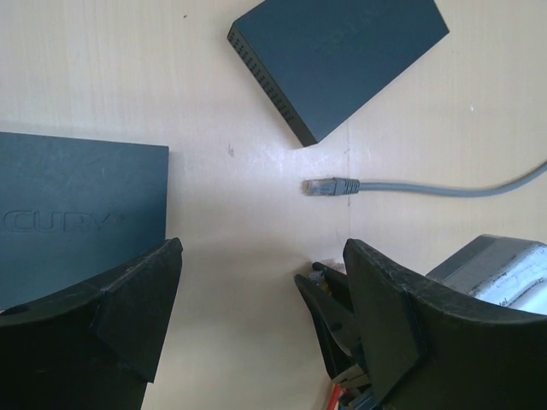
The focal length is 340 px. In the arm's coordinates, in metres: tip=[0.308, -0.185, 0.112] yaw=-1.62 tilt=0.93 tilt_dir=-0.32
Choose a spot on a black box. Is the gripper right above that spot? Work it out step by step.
Black box: at (321, 55)
Where the gripper would land: (221, 231)
Offset right in the picture ≈ 0.068 m
Offset up in the picture ≈ 0.126 m
Picture right, in the arm's axes = (cos(yaw), sin(yaw)) = (cos(-1.62), sin(-1.62)) = (-0.049, -0.999)
Picture up, in the arm's axes = (-sin(yaw), cos(yaw)) = (0.999, -0.049)
Move = offset right × picture right + offset up × picture up = 0.068 × (-0.049, -0.999) + 0.126 × (0.999, -0.049) = (0.123, -0.074) m
Goal = tip + move = (0.308, -0.185) + (0.123, -0.074) = (0.431, -0.259) m
Distance to move = √(0.123² + (-0.074)²) = 0.144 m
Lined up (within 0.02 m)? 0.144 ≥ 0.02, so no
